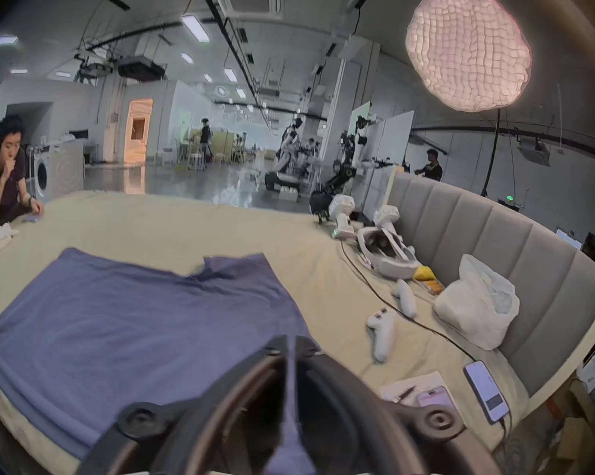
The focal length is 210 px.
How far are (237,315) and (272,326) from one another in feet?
0.23

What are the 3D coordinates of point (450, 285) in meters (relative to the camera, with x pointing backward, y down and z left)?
(-0.525, 0.145, -0.478)

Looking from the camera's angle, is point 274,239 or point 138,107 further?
point 138,107

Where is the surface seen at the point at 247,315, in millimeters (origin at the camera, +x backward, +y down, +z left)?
(-371, 150, 95)

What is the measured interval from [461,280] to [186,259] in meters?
0.80

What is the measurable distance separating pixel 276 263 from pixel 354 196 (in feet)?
12.24

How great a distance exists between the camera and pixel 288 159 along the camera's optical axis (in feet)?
12.85

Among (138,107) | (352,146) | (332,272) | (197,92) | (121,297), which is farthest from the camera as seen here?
(197,92)

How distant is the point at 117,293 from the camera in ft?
1.01

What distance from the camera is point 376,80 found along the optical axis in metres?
5.15

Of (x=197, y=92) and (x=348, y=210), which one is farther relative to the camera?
(x=197, y=92)

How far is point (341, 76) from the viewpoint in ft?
15.42

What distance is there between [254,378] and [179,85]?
25.511 feet

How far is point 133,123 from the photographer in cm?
481.2

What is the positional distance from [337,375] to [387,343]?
345mm

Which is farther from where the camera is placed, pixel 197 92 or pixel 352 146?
pixel 197 92

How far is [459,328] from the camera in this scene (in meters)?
0.40

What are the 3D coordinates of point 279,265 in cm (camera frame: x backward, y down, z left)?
(-57.1, 7.7, 5.0)

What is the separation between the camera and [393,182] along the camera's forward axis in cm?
105.4

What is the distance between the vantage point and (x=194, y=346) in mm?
275

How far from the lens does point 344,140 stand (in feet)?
8.45

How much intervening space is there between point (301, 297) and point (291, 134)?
153.84 inches

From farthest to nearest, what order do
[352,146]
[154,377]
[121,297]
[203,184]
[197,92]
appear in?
[197,92] > [203,184] > [352,146] > [121,297] > [154,377]
